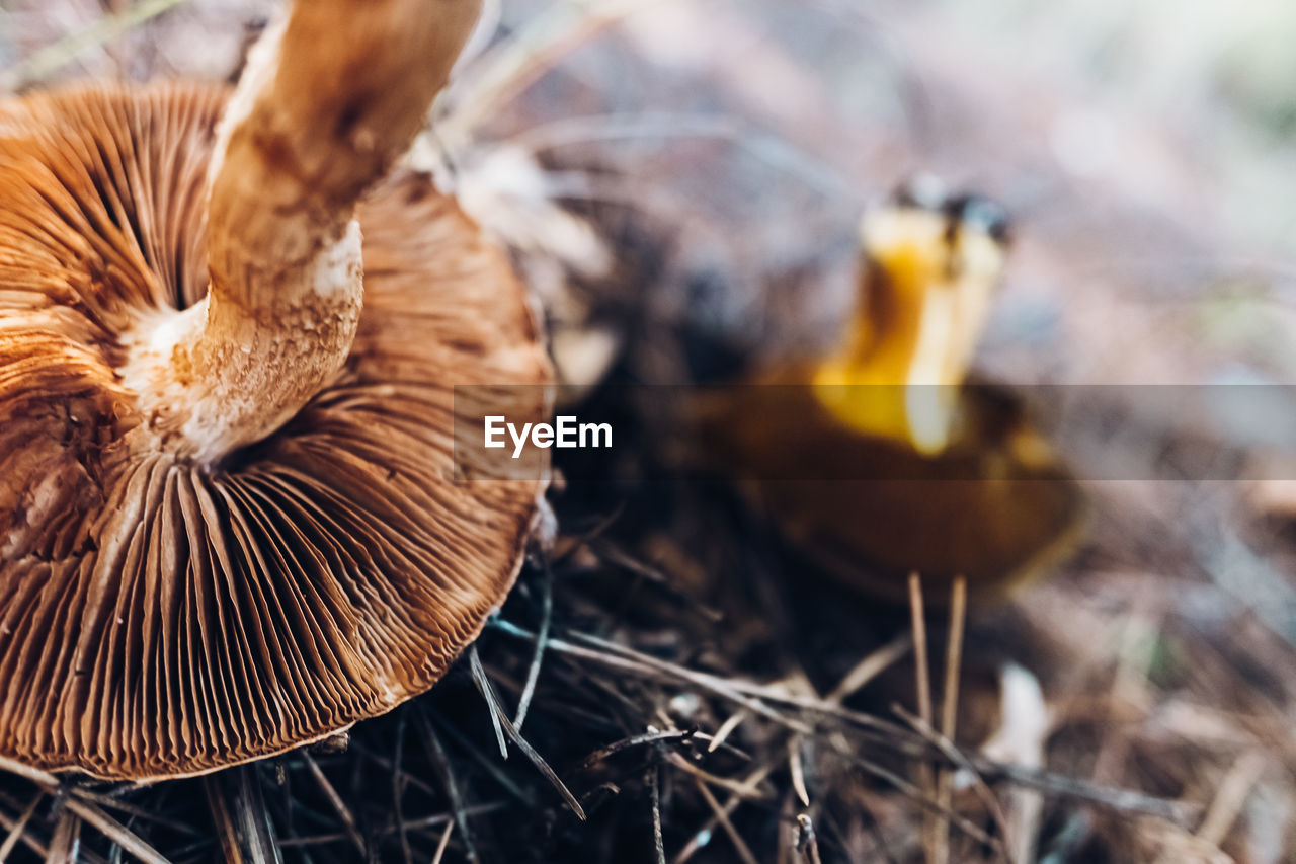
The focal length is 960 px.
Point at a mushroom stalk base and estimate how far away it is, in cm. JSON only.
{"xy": [245, 357], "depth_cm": 9.2}
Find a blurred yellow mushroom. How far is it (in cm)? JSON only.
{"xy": [906, 420], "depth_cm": 14.7}
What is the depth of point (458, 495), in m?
0.103
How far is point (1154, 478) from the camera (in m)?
0.194
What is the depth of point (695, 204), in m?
0.203
